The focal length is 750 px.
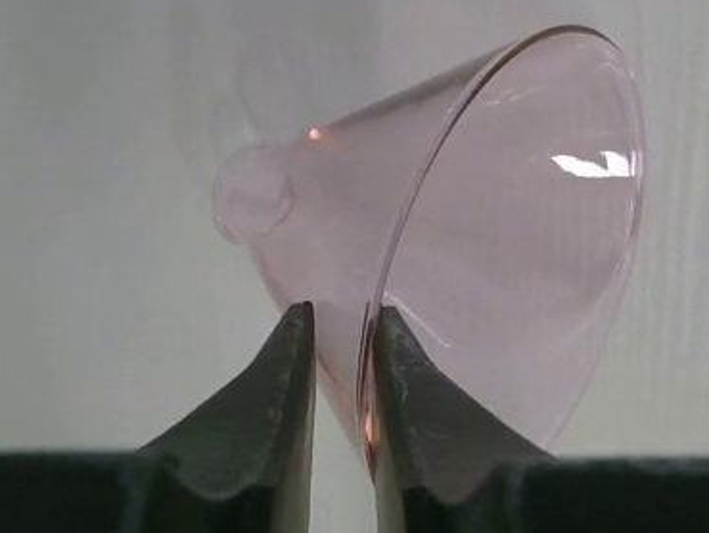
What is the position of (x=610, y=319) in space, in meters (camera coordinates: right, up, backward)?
(0.074, -0.015, -0.216)

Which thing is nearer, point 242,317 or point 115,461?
point 115,461

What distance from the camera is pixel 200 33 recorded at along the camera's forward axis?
0.731ft

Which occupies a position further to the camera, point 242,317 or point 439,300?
point 242,317

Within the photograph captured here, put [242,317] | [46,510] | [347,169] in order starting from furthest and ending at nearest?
1. [242,317]
2. [347,169]
3. [46,510]

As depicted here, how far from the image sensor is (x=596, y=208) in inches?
8.09

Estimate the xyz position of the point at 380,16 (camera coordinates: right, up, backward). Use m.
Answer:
(0.007, 0.069, -0.204)

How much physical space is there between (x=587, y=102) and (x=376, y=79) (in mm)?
58

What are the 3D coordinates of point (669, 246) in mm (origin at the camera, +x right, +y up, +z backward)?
(86, 6, -203)

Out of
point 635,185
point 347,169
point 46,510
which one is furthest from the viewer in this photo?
point 347,169

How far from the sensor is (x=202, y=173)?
24.2 cm

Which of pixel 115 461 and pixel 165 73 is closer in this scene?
pixel 115 461

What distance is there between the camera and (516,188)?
8.20 inches

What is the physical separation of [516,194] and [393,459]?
0.143 metres

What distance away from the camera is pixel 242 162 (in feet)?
0.767

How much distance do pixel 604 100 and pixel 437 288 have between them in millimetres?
69

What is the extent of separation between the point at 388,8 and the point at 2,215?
16.7 centimetres

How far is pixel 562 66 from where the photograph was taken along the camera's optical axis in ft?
0.629

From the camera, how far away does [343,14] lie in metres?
0.207

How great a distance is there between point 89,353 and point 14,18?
4.93 inches

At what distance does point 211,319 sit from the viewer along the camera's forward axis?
264mm

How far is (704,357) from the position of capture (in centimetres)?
21.2

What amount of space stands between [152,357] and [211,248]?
5.6 centimetres
